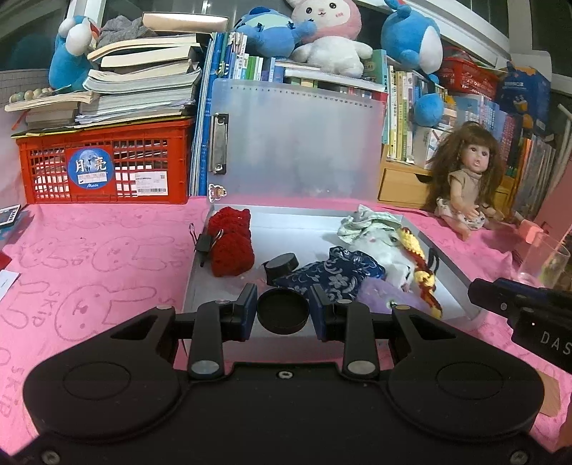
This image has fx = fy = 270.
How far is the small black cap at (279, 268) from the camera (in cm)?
27.0
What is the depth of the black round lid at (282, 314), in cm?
16.7
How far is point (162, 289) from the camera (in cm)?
24.6
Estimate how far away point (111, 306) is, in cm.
20.9
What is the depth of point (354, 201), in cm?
50.1
